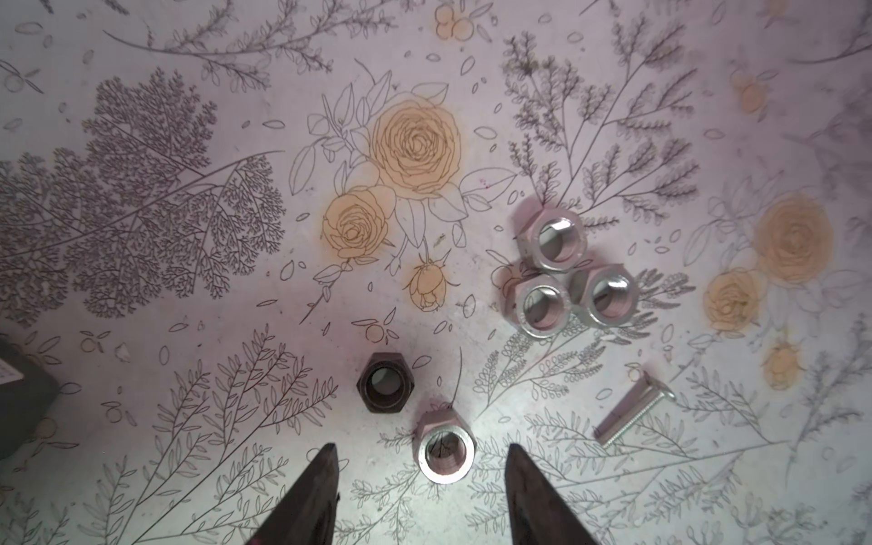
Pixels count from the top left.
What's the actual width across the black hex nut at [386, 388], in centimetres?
2.1 cm
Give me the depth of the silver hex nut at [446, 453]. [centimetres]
13.0 cm
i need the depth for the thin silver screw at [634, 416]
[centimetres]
13.1 cm
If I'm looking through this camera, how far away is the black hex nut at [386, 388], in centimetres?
12.6 cm
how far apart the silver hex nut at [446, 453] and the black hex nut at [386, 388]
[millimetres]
37 mm
